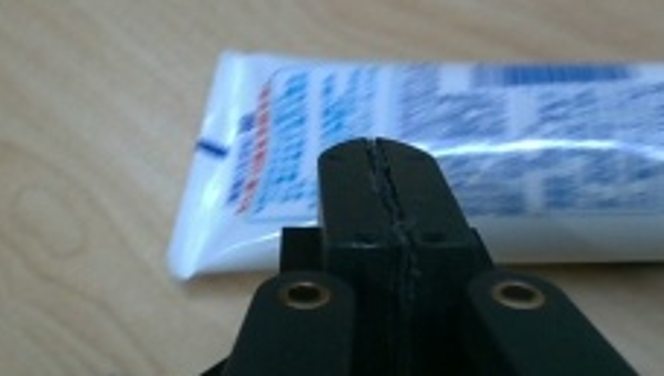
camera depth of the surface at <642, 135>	11.9 cm
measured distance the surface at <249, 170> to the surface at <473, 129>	5.2 cm
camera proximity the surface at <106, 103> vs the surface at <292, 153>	The surface at <292, 153>
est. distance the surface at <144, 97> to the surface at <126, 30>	2.6 cm
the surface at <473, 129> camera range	12.0 cm
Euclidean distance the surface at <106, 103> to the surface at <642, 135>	13.0 cm
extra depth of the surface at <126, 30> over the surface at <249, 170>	3.7 cm
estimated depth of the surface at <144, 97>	17.0 cm
